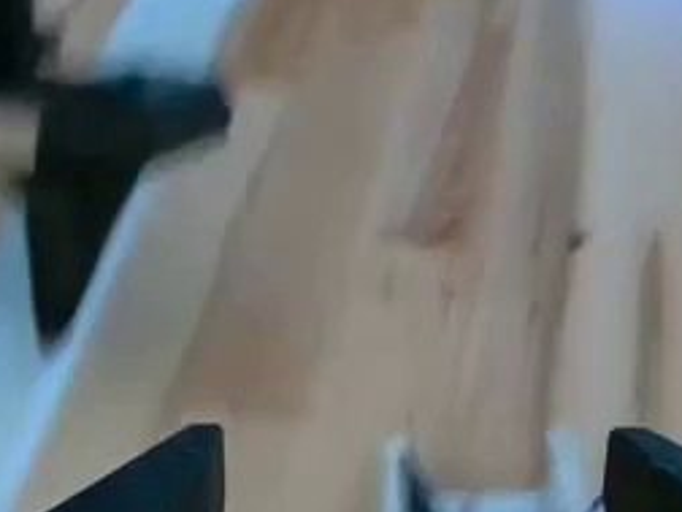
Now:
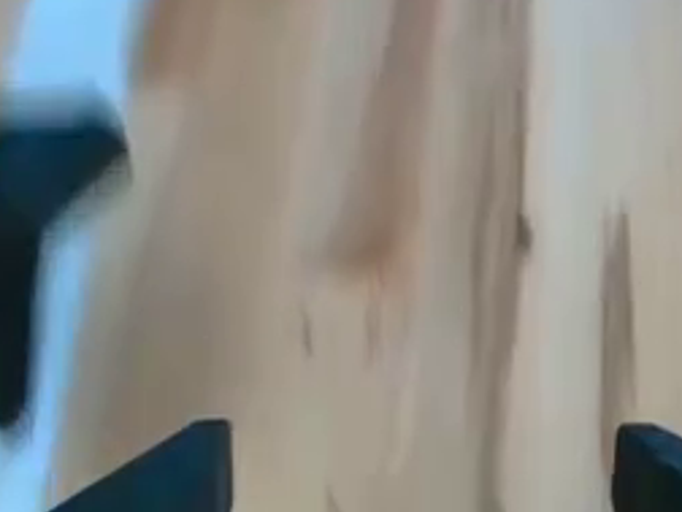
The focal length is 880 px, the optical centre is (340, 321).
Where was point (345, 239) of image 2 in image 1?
[424, 220]
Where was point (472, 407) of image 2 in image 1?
[529, 359]
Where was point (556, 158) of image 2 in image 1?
[604, 183]
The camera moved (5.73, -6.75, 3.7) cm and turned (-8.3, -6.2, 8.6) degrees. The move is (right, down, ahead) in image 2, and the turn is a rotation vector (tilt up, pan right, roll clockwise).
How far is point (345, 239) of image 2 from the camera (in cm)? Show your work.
Match in image 1: (424, 220)
Lens distortion: small
Without the rotation = (424, 220) rotated by (8.3, 6.2, -8.6) degrees = (498, 66)
Shift in y = 66 - 239 = -173 px
Pixels from centre = 66 - 321 = -255 px
Depth = (focal length · move down - pixels from centre · move ahead) / shift = (880 · (-6.75) - (-255) · 3.7) / (-173) = (-5940 - (-943.5)) / (-173) = -4996.5 / (-173) = 28.9 cm
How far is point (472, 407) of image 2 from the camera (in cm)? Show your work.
Match in image 1: (529, 359)
Lens distortion: small
Without the rotation = (529, 359) rotated by (8.3, 6.2, -8.6) degrees = (627, 194)
Shift in y = 194 - 407 = -213 px
Pixels from centre = 194 - 321 = -127 px
Depth = (focal length · move down - pixels from centre · move ahead) / shift = (880 · (-6.75) - (-127) · 3.7) / (-213) = (-5940 - (-469.9)) / (-213) = -5470.1 / (-213) = 25.7 cm
